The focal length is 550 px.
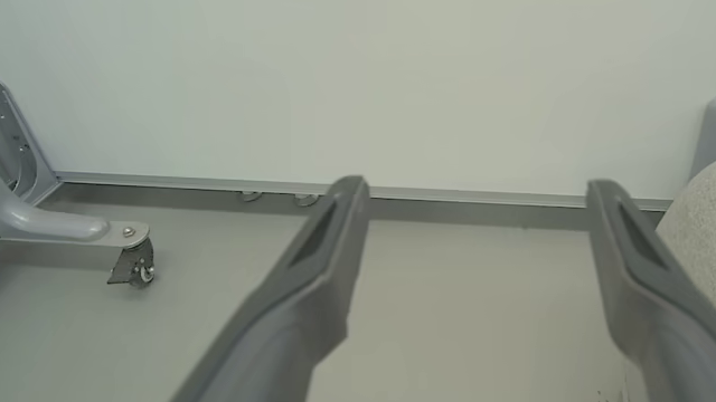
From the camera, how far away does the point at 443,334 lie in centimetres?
66.7

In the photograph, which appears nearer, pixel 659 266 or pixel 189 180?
pixel 659 266

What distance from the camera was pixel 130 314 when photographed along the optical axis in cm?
78.1

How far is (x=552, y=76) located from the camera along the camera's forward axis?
0.60 metres

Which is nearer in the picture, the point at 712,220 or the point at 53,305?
the point at 712,220

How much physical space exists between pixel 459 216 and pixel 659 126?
1.048ft

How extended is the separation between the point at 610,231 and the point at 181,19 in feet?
2.27

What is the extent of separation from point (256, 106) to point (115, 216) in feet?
1.16

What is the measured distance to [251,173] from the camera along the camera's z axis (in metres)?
0.83

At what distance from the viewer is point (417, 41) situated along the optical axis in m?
0.62

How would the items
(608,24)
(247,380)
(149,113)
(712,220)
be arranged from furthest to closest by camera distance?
(149,113)
(608,24)
(712,220)
(247,380)

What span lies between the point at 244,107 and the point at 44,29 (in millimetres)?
272

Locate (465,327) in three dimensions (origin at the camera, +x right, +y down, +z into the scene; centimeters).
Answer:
(13.0, 15.3, 66.6)

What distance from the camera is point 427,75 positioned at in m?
0.65

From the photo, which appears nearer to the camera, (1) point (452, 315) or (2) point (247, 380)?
(2) point (247, 380)

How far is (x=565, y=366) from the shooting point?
600 millimetres

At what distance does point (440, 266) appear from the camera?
2.463 ft

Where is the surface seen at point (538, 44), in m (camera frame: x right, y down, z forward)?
(0.202, -0.176, 0.584)

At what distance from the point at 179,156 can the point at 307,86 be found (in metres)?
0.24

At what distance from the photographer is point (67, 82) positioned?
0.81 m

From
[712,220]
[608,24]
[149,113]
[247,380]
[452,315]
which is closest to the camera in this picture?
[247,380]

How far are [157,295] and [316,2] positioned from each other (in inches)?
17.53

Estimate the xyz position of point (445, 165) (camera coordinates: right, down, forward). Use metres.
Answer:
(0.116, -0.046, 0.724)
